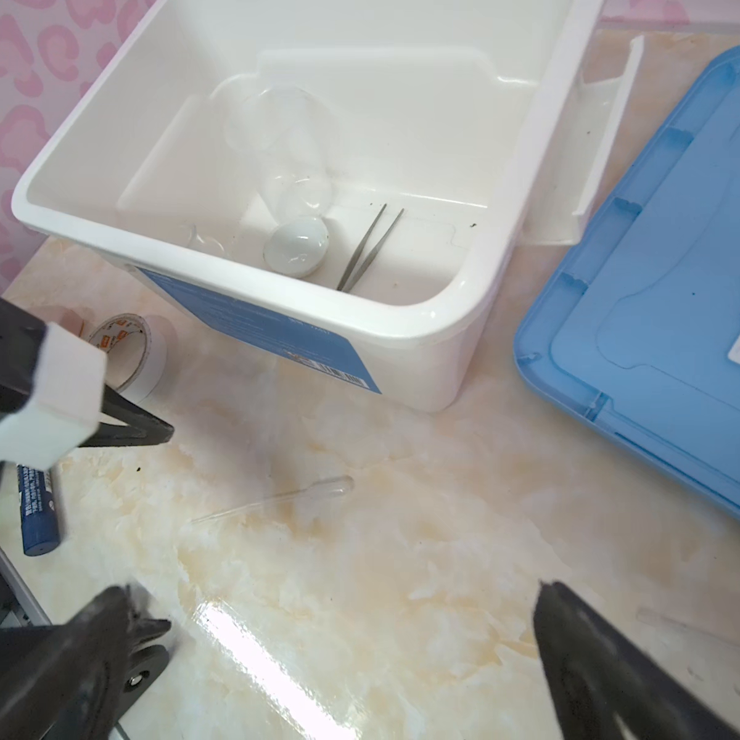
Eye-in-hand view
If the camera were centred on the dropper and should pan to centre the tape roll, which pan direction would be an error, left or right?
right
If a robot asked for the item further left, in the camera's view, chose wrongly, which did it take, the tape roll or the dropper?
the dropper
